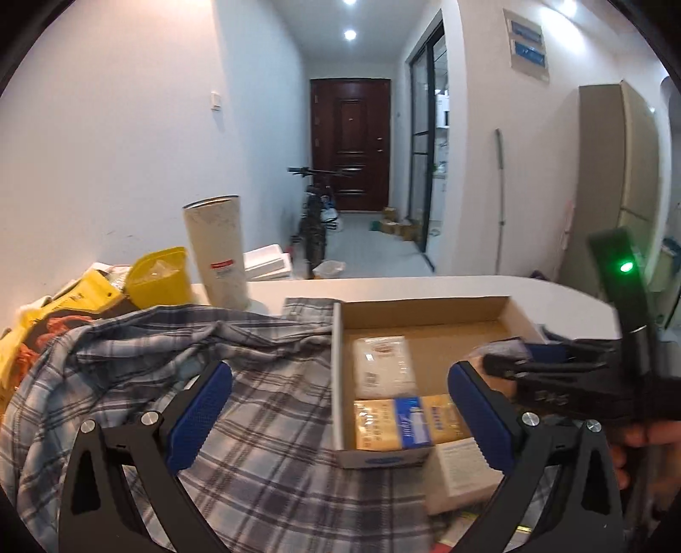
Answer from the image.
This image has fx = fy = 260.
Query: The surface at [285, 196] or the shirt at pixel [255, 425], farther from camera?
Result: the surface at [285, 196]
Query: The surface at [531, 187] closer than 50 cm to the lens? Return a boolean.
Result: false
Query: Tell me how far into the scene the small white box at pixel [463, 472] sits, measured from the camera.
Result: 12.1 cm
